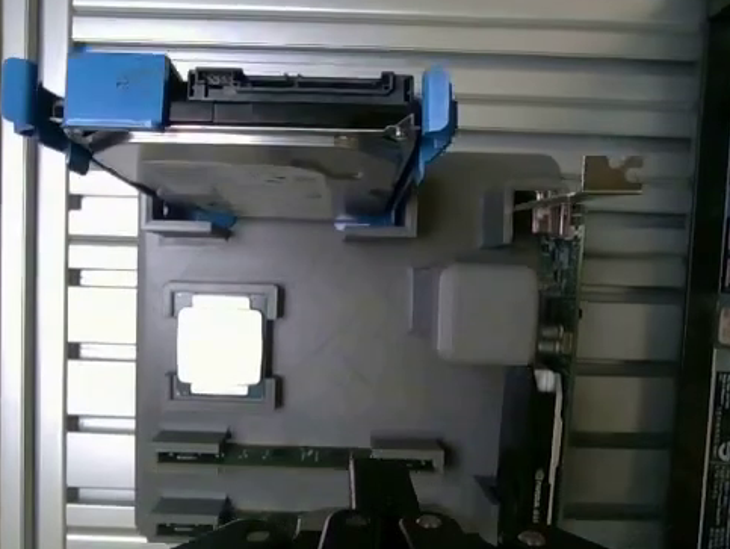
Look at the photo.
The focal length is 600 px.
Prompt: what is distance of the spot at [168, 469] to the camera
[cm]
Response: 28.1 cm

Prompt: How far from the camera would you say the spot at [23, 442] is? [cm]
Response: 30.8 cm

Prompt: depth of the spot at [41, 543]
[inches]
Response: 12.2 in

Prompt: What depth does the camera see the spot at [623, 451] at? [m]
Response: 0.322 m

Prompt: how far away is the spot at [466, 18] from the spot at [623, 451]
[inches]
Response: 9.6 in

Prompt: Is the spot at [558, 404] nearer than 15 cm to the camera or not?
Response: No

